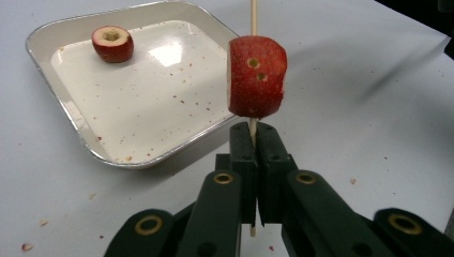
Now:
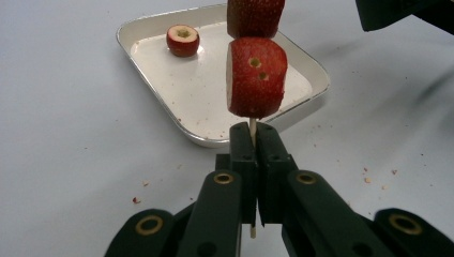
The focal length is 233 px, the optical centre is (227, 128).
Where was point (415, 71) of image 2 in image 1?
[382, 64]
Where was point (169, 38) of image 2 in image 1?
[94, 42]
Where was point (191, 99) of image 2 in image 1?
[117, 111]
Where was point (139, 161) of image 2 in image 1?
[41, 193]
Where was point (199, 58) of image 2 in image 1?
[134, 63]
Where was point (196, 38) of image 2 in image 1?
[126, 40]
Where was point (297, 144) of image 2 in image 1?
hidden
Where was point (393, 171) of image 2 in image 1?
[352, 180]
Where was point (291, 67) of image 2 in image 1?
hidden
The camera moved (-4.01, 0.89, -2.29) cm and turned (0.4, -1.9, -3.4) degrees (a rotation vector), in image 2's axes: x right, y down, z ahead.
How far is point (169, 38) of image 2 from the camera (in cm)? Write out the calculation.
Match in image 1: (94, 42)
Lens distortion: small
Corrected for the turn = (94, 42) rotated by (-0.4, 1.9, 3.4) degrees = (110, 38)
Shift in x = 110 − 169 = -59 px
Pixels from centre = 110 − 227 = -117 px
Depth = (focal length × move right − pixels from centre × move ahead) ÷ shift = (233 × (-4.01) − (-117) × (-2.29)) ÷ (-59) = (-934.33 − 267.93) ÷ (-59) = -1202.26 ÷ (-59) = 20.4 cm
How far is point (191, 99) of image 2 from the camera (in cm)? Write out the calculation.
Match in image 1: (117, 111)
Lens distortion: small
Corrected for the turn = (117, 111) rotated by (-0.4, 1.9, 3.4) degrees = (127, 107)
Shift in x = 127 − 191 = -64 px
Pixels from centre = 127 − 227 = -100 px
Depth = (focal length × move right − pixels from centre × move ahead) ÷ shift = (233 × (-4.01) − (-100) × (-2.29)) ÷ (-64) = (-934.33 − 229) ÷ (-64) = -1163.33 ÷ (-64) = 18.2 cm
